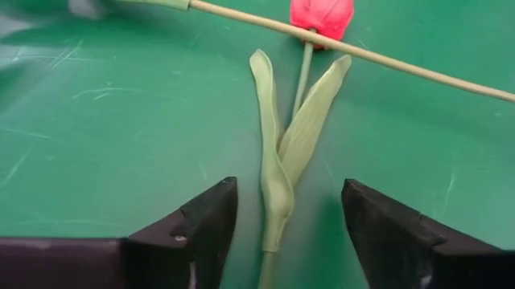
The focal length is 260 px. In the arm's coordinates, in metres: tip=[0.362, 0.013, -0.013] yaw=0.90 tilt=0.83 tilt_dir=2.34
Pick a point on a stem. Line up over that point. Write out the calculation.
Stem: at (308, 47)
Spot straight below the gripper: (284, 192)
Gap right in the picture ≈ 0.013 m
Gap up in the picture ≈ 0.073 m
Picture right, in the arm's axes = (cos(yaw), sin(yaw)) = (cos(0.90), sin(0.90)) = (0.622, 0.783)
Picture up, in the arm's axes = (-sin(yaw), cos(yaw)) = (-0.783, 0.622)
Move = gap right × picture right + gap up × picture up = 0.013 × (0.622, 0.783) + 0.073 × (-0.783, 0.622) = (-0.049, 0.056) m
New position = tip + move = (0.362, 0.013) + (-0.049, 0.056) = (0.313, 0.069) m
Distance to move = √((-0.049)² + 0.056²) = 0.074 m
Lined up before moving (within 0.02 m)? 0.074 ≥ 0.02, so no
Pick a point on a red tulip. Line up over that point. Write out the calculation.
Red tulip: at (324, 15)
Spot straight below the gripper: (284, 192)
Gap right in the picture ≈ 0.021 m
Gap up in the picture ≈ 0.087 m
Picture right, in the arm's axes = (cos(yaw), sin(yaw)) = (cos(0.90), sin(0.90)) = (0.622, 0.783)
Picture up, in the arm's axes = (-sin(yaw), cos(yaw)) = (-0.783, 0.622)
Move = gap right × picture right + gap up × picture up = 0.021 × (0.622, 0.783) + 0.087 × (-0.783, 0.622) = (-0.055, 0.071) m
New position = tip + move = (0.362, 0.013) + (-0.055, 0.071) = (0.307, 0.084) m
Distance to move = √((-0.055)² + 0.071²) = 0.090 m
Lined up before moving (within 0.02 m)? 0.090 ≥ 0.02, so no
